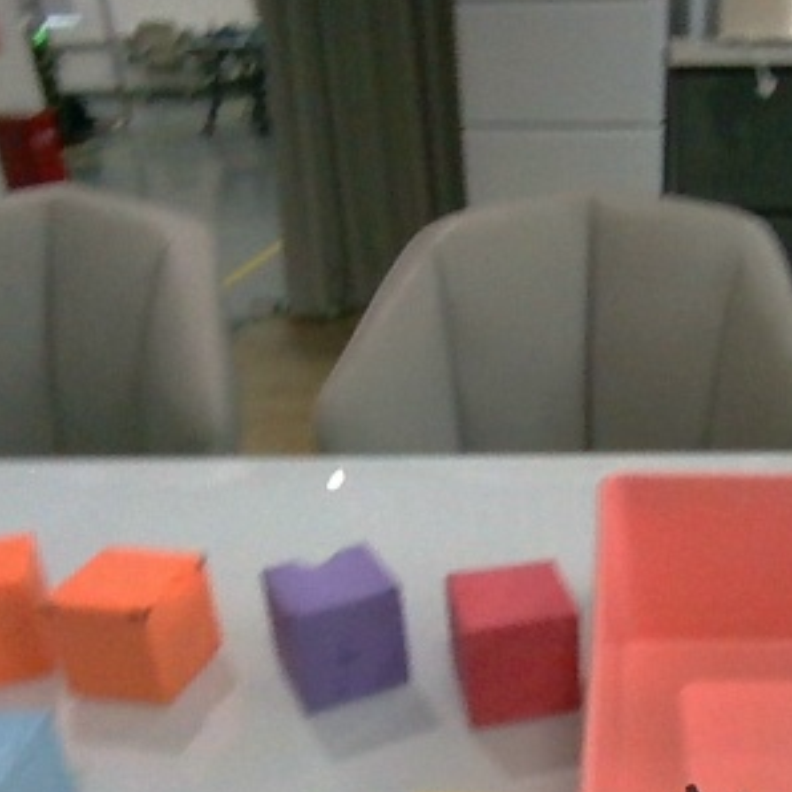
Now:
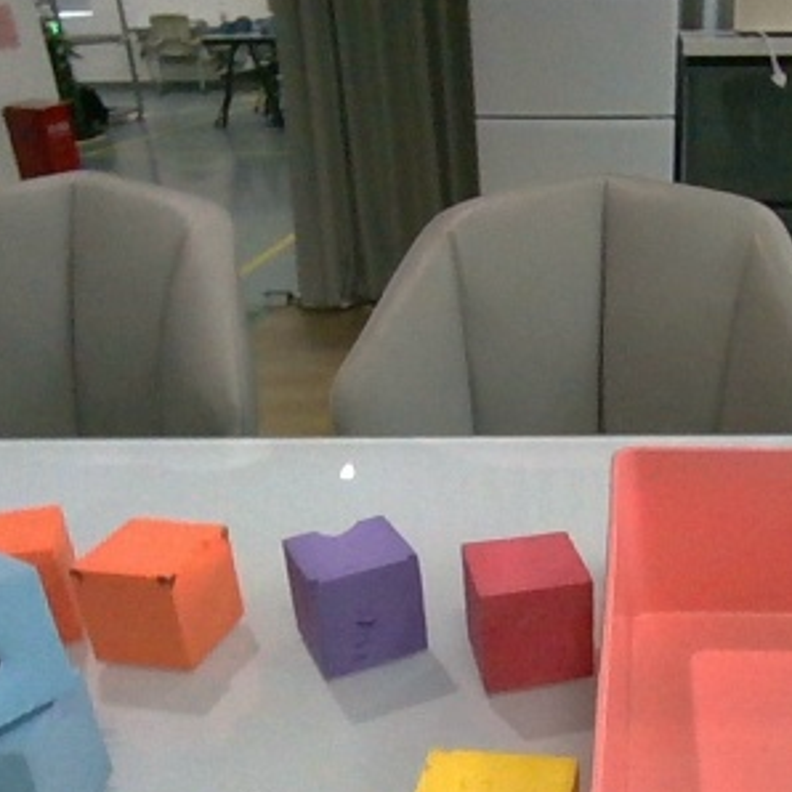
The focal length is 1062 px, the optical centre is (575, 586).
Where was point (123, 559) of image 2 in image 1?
[96, 592]
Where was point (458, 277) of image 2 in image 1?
[443, 292]
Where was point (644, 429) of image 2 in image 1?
[632, 444]
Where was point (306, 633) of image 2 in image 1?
[287, 666]
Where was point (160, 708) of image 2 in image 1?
[135, 745]
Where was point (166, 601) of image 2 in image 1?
[139, 636]
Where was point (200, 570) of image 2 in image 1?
[175, 603]
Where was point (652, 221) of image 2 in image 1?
[639, 236]
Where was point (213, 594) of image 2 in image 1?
[189, 627]
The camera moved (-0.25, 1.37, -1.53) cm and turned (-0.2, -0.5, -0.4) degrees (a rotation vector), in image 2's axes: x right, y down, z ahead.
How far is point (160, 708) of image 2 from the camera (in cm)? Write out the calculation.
Same point in image 1: (135, 745)
Lens distortion: small
Corrected for the turn = (135, 745) rotated by (0.2, 0.5, 0.4) degrees = (145, 738)
Shift in y = 738 - 708 = 30 px
Pixels from centre = 738 - 586 = 152 px
Depth = (focal length * move down - pixels from centre * move ahead) / shift = (1062 * 1.37 - 152 * (-1.53)) / 30 = (1454.94 - (-232.56)) / 30 = 1687.5 / 30 = 56.2 cm
